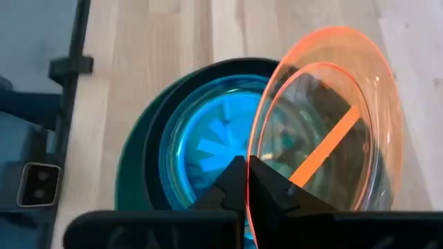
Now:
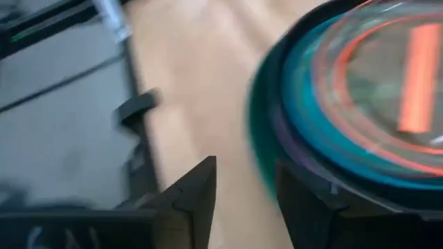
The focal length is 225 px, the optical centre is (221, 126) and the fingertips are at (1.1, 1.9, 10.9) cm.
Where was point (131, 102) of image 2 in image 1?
[65, 61]
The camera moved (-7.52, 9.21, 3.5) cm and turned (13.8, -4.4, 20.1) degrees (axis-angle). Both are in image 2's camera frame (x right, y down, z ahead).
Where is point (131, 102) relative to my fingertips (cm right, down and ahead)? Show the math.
Same point in image 1: (65, 61)
Lens distortion: small
Without the rotation = (65, 61) rotated by (-13.8, 4.4, -20.1) degrees = (88, 168)
Disparity in y = 168 - 102 = 66 px
Pixels from centre = 168 - 126 = 42 px
Depth = (focal length · move down - pixels from centre · move ahead) / disparity = (225 · 9.21 - 42 · 3.5) / 66 = (2072.25 - 147) / 66 = 1925.25 / 66 = 29.2 cm
Right of the camera ≈ -11.8 cm
Down from the camera ≈ -3.0 cm
Offset = (right, down, depth) - fingertips = (-11.8, -3.0, 29.2) - (1.1, 1.9, 10.9) = (-12.9, -4.9, 18.3) cm
Between the fingers? no
